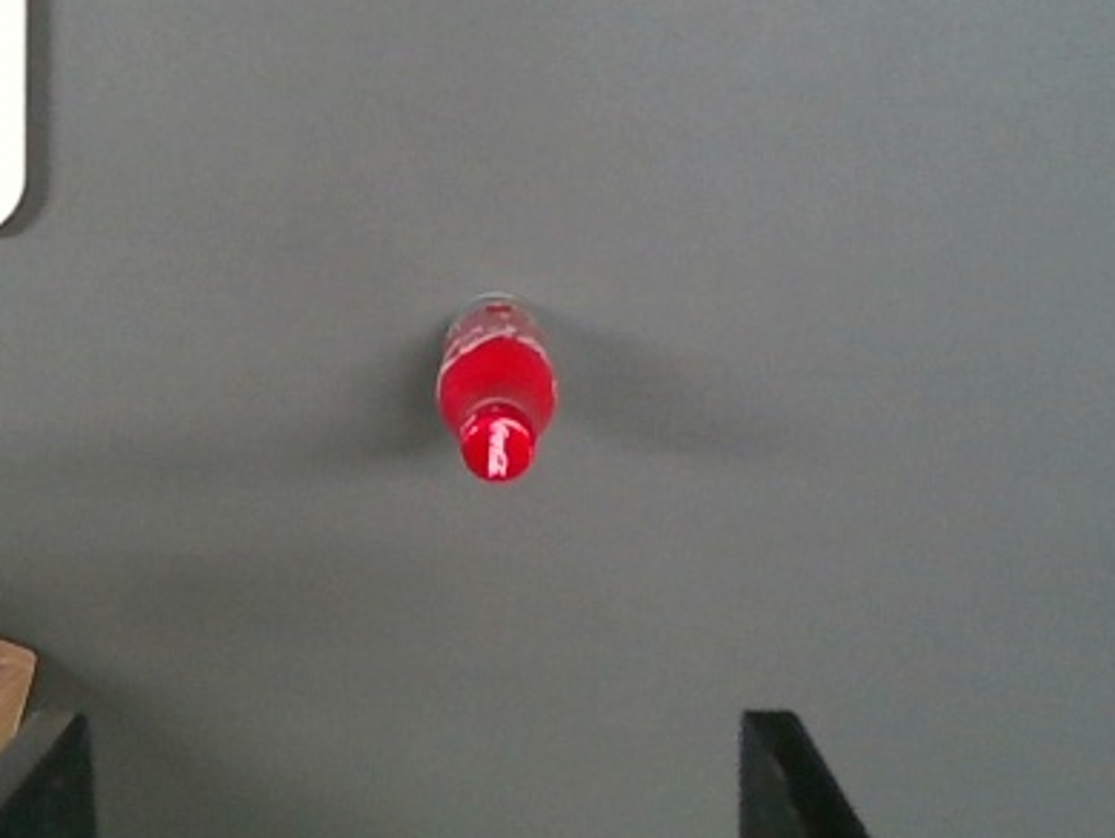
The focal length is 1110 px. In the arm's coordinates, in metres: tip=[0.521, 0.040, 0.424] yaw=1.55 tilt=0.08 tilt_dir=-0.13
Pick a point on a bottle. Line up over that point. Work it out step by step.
Bottle: pixel (496, 387)
Where the gripper would land: (465, 283)
Offset right in the image ~ 0.014 m
Offset up in the image ~ -0.020 m
Image right, in the arm's axes = (cos(yaw), sin(yaw)) = (cos(1.55), sin(1.55)) = (0.021, 1.000)
Image up, in the arm's axes = (-sin(yaw), cos(yaw)) = (-1.000, 0.021)
Move = offset right * image right + offset up * image up = 0.014 * (0.021, 1.000) + (-0.020) * (-1.000, 0.021) = (0.020, 0.014) m
Goal = tip + move = (0.521, 0.040) + (0.020, 0.014) = (0.541, 0.054) m
Length of the move = sqrt(0.020**2 + 0.014**2) = 0.024 m
Lined up before the move (within 0.02 m)? 0.024 >= 0.02, so no
